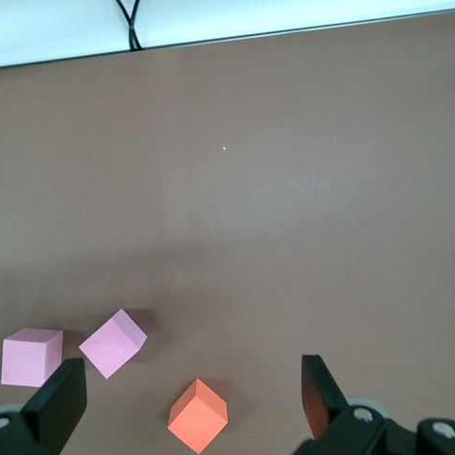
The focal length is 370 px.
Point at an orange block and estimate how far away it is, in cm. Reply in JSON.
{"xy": [197, 422], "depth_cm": 50.5}
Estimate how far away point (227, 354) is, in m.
0.56
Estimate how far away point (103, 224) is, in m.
0.56
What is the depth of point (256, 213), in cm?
55.7
